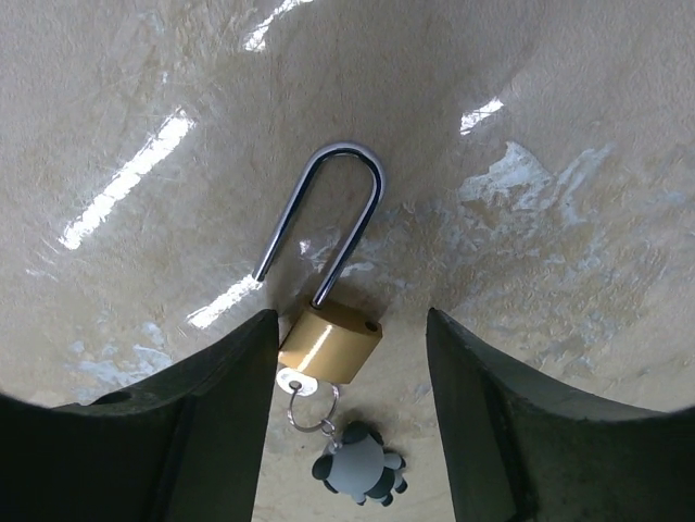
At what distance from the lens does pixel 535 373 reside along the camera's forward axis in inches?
3.54

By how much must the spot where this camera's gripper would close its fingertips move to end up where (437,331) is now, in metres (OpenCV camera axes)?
(0.026, 0.002, -0.018)

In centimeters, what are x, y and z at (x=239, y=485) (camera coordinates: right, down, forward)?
(-2.7, 5.1, 10.0)

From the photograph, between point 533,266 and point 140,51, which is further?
point 533,266

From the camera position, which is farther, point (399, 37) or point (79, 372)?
point (79, 372)

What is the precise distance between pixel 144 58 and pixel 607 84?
0.392 ft

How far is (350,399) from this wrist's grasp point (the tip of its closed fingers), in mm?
49

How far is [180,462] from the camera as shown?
6.7 cm

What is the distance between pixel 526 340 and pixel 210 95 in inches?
5.36

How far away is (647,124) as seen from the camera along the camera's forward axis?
116 millimetres

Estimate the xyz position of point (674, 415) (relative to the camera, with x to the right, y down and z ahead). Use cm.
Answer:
(2.9, 1.4, 3.9)

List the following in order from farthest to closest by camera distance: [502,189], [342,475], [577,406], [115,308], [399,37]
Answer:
[342,475] → [115,308] → [502,189] → [399,37] → [577,406]

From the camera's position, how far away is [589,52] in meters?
0.106

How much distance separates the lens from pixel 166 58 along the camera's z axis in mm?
107

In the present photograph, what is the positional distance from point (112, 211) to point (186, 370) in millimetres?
68

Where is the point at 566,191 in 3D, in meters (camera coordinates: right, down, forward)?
(0.063, -0.023, 0.127)

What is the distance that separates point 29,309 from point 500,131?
17.0 cm

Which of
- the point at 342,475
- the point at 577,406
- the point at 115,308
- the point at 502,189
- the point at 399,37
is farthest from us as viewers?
the point at 342,475

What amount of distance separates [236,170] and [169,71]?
0.030m

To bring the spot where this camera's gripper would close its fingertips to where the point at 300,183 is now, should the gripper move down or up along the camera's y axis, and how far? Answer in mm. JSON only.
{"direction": "up", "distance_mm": 42}

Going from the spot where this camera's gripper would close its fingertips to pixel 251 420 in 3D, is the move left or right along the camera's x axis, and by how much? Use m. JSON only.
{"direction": "left", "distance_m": 0.026}

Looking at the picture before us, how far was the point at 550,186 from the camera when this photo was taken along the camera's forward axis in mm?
126

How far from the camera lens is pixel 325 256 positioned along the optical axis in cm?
14.0

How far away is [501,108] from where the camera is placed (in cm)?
11.4

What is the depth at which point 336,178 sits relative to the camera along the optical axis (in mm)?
125

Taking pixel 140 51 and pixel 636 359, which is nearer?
pixel 140 51

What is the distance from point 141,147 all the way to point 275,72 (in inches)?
1.74
